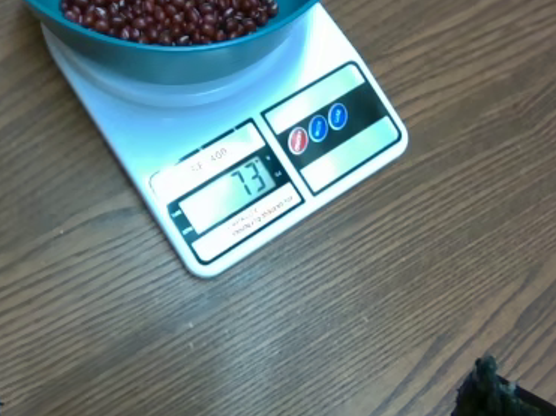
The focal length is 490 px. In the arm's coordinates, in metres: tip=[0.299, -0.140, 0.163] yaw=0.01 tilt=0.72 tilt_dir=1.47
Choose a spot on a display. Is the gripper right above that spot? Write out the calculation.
Display: at (248, 183)
Where the gripper would land: (202, 364)
Offset right in the image ~ 0.022 m
Offset up in the image ~ 0.096 m
Image right, in the arm's axes = (cos(yaw), sin(yaw)) = (cos(0.01), sin(0.01)) = (1.000, 0.010)
Image up, in the arm's axes = (-sin(yaw), cos(yaw)) = (-0.010, 1.000)
Move = offset right * image right + offset up * image up = 0.022 * (1.000, 0.010) + 0.096 * (-0.010, 1.000) = (0.021, 0.096) m
Goal = tip + move = (0.299, -0.140) + (0.021, 0.096) = (0.320, -0.044) m
Distance to move = sqrt(0.021**2 + 0.096**2) = 0.098 m
Lined up (within 0.02 m)? 0.098 >= 0.02, so no
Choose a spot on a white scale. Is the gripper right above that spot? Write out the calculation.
White scale: at (243, 147)
Where the gripper would land: (202, 364)
Offset right in the image ~ 0.019 m
Offset up in the image ~ 0.116 m
Image right, in the arm's axes = (cos(yaw), sin(yaw)) = (cos(0.01), sin(0.01)) = (1.000, 0.010)
Image up, in the arm's axes = (-sin(yaw), cos(yaw)) = (-0.010, 1.000)
Move = offset right * image right + offset up * image up = 0.019 * (1.000, 0.010) + 0.116 * (-0.010, 1.000) = (0.018, 0.116) m
Goal = tip + move = (0.299, -0.140) + (0.018, 0.116) = (0.317, -0.024) m
Distance to move = sqrt(0.018**2 + 0.116**2) = 0.117 m
Lined up (within 0.02 m)? 0.117 >= 0.02, so no
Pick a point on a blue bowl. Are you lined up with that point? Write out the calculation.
Blue bowl: at (144, 65)
Where the gripper would land: (202, 364)
Offset right in the image ~ -0.031 m
Offset up in the image ~ 0.126 m
Image right, in the arm's axes = (cos(yaw), sin(yaw)) = (cos(0.01), sin(0.01)) = (1.000, 0.010)
Image up, in the arm's axes = (-sin(yaw), cos(yaw)) = (-0.010, 1.000)
Move = offset right * image right + offset up * image up = -0.031 * (1.000, 0.010) + 0.126 * (-0.010, 1.000) = (-0.032, 0.126) m
Goal = tip + move = (0.299, -0.140) + (-0.032, 0.126) = (0.267, -0.014) m
Distance to move = sqrt((-0.032)**2 + 0.126**2) = 0.130 m
Lined up (within 0.02 m)? 0.130 >= 0.02, so no
